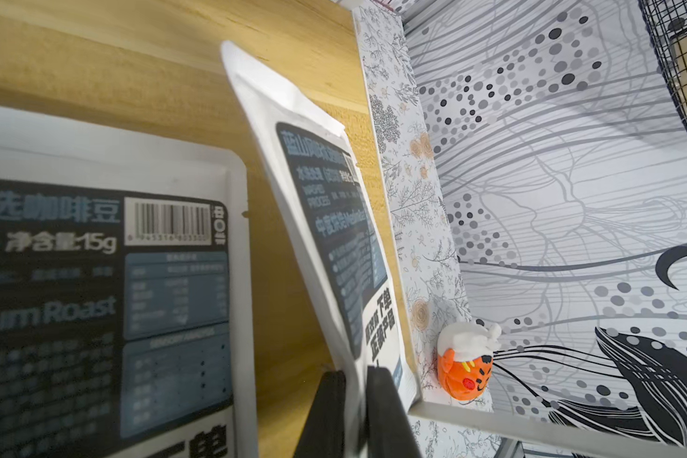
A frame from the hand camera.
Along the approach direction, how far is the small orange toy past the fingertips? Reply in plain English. 233 mm more.
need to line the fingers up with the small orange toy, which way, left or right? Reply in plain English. It's right for the small orange toy.
